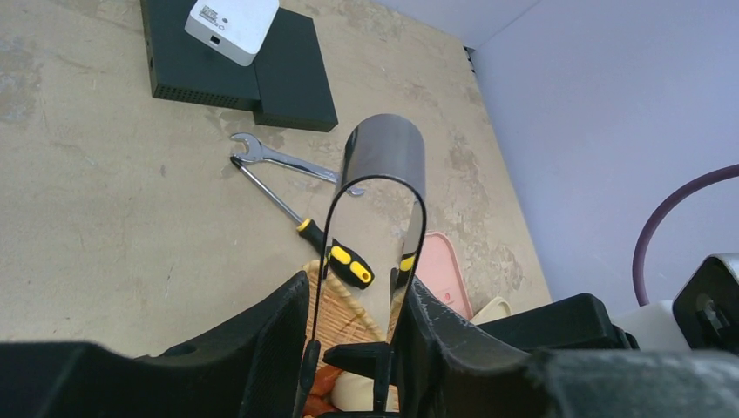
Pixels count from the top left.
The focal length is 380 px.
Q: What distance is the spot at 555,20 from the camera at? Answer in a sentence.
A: Its depth is about 74.1 cm.
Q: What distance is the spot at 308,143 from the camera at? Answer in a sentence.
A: Its depth is about 45.6 cm.
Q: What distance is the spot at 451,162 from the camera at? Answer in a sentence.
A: Its depth is about 64.2 cm.
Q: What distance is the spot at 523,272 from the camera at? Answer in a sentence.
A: Its depth is about 67.4 cm.
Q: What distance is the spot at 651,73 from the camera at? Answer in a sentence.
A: Its depth is about 62.5 cm.
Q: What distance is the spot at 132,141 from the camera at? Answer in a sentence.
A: Its depth is about 33.0 cm.
